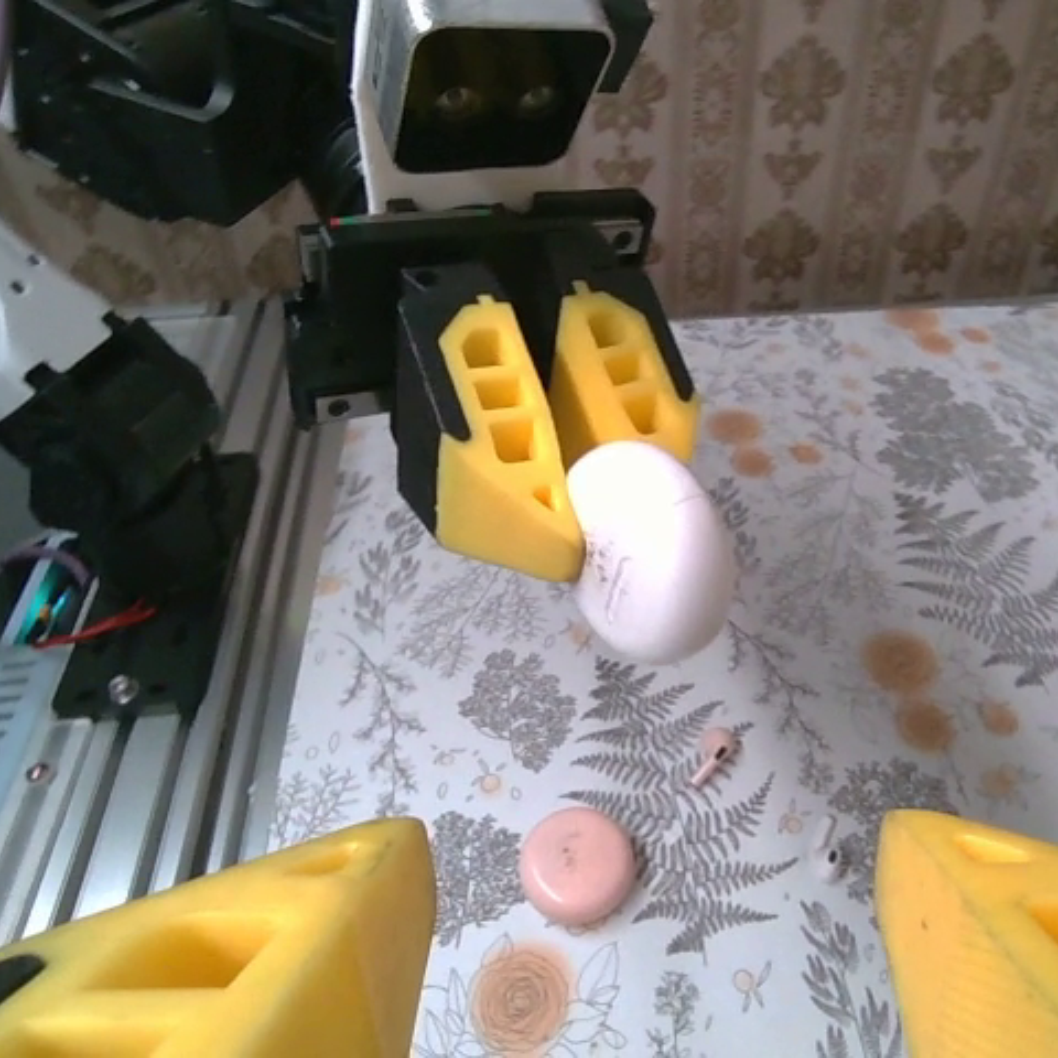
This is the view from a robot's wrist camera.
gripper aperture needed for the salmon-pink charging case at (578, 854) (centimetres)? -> 4.8 cm
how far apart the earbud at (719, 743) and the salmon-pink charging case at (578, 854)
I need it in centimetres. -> 8.9 cm or so.
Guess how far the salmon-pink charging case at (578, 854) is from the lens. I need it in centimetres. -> Depth: 36.6 cm.
